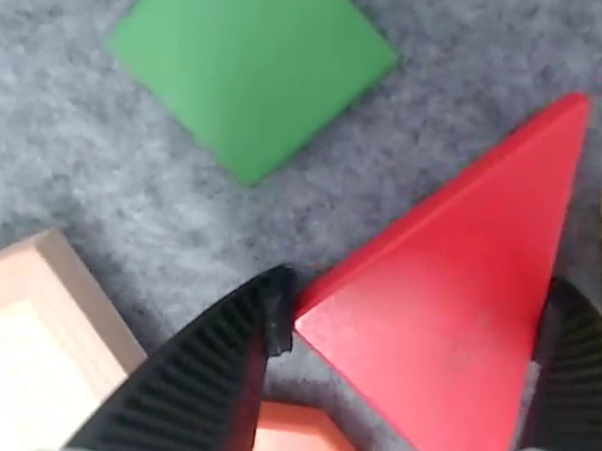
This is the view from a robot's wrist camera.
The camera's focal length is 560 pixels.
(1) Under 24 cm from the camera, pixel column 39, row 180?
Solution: yes
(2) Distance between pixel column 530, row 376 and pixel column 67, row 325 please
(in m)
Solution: 0.096
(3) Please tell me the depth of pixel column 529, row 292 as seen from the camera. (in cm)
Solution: 10.0
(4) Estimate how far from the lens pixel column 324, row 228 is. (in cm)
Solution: 11.3
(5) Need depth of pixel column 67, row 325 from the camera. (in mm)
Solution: 119
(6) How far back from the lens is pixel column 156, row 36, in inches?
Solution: 3.7
